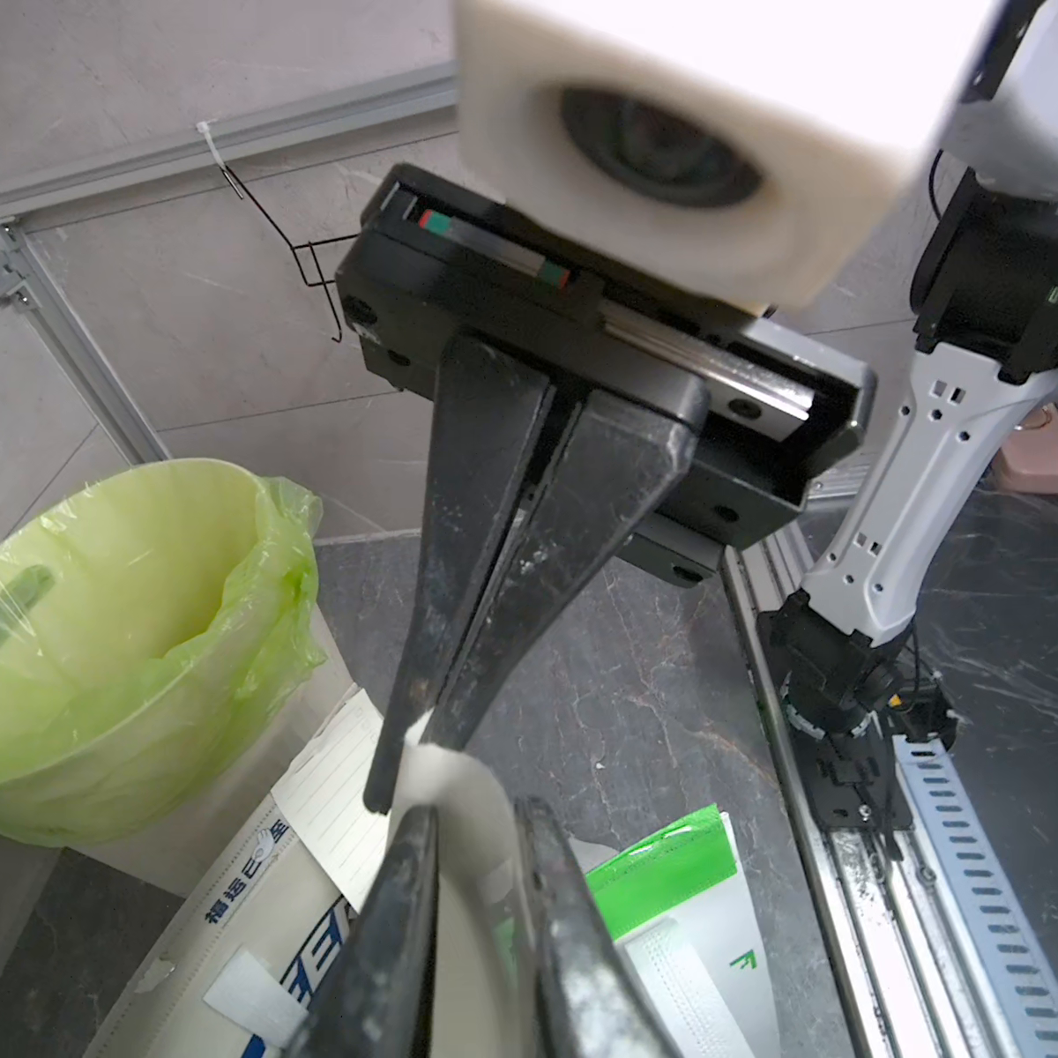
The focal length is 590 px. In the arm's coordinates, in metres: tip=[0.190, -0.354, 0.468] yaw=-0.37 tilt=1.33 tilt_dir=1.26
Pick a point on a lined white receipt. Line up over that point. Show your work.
Lined white receipt: pixel (320, 791)
Where the gripper would land: (475, 841)
Gap right in the picture ≈ -0.134 m
Gap up in the picture ≈ 0.111 m
Picture right, in the arm's axes = (cos(yaw), sin(yaw)) = (cos(-0.37), sin(-0.37)) = (0.932, -0.362)
Picture up, in the arm's axes = (-sin(yaw), cos(yaw)) = (0.362, 0.932)
Move = gap right × picture right + gap up × picture up = -0.134 × (0.932, -0.362) + 0.111 × (0.362, 0.932) = (-0.085, 0.152) m
New position = tip + move = (0.190, -0.354) + (-0.085, 0.152) = (0.105, -0.202) m
Distance to move = √((-0.085)² + 0.152²) = 0.174 m
Lined up before the move (within 0.02 m)? 0.174 ≥ 0.02, so no
